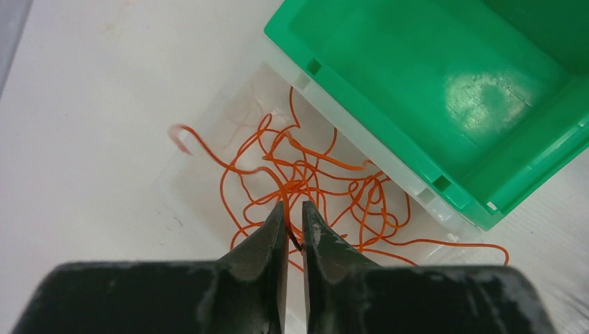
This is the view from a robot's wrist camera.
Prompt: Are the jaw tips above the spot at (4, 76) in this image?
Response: No.

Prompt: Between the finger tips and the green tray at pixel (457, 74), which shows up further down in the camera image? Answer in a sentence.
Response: The finger tips are further down in the camera image.

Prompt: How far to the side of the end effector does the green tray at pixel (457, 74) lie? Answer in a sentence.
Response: It comes to 11.4 cm right.

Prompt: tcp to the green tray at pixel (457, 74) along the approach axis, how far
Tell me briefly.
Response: 10.2 cm.

